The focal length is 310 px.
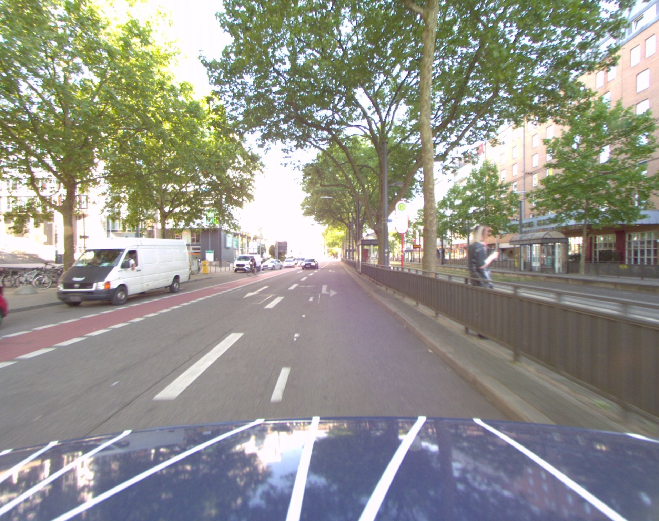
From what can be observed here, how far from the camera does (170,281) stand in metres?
14.1

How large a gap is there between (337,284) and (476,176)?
958 inches

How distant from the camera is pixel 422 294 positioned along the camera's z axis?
25.3 feet

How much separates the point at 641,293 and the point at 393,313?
1325 cm

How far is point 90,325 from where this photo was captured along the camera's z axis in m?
7.96

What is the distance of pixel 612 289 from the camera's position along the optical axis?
15.6 meters

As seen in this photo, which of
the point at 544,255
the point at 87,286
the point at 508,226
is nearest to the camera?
the point at 87,286

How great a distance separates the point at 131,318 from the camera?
8772mm

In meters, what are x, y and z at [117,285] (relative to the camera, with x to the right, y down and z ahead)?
(-7.36, 0.85, 10.53)

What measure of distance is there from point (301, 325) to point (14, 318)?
345 inches

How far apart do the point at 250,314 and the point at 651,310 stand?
1211 centimetres

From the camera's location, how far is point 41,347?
5.97 meters

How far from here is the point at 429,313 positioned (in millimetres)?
7391

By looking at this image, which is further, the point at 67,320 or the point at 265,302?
the point at 265,302

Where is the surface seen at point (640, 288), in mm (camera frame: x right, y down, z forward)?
(13558, 1243, 14350)

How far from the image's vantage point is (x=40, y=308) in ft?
34.1

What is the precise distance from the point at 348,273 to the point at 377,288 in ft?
46.8

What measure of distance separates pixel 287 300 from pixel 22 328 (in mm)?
7630

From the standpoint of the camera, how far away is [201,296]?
46.2ft

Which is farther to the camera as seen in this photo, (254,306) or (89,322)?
(254,306)

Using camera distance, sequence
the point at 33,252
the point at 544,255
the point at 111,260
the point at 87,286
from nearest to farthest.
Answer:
the point at 87,286, the point at 111,260, the point at 544,255, the point at 33,252

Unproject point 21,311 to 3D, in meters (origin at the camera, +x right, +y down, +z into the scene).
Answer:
(-10.02, 1.64, 9.73)

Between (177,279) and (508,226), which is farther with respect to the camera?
(508,226)
